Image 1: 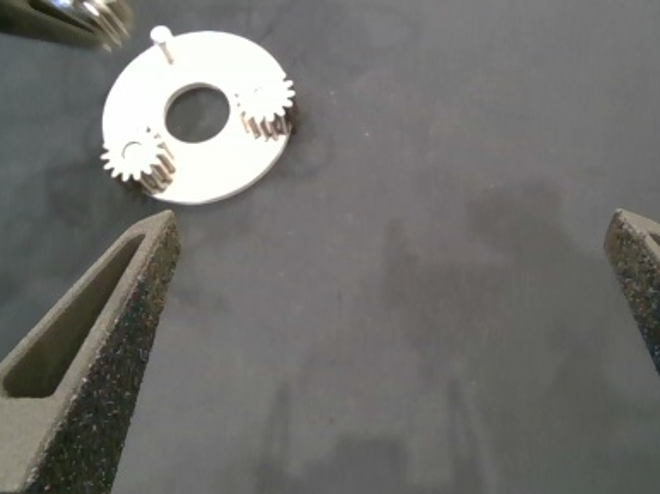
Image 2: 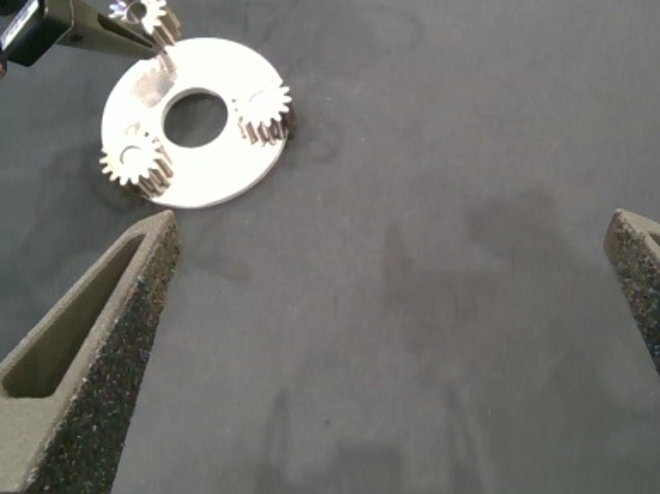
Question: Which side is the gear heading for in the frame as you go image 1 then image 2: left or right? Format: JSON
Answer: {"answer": "right"}

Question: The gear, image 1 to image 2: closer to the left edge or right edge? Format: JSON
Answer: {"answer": "right edge"}

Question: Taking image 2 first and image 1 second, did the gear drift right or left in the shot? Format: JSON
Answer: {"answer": "left"}

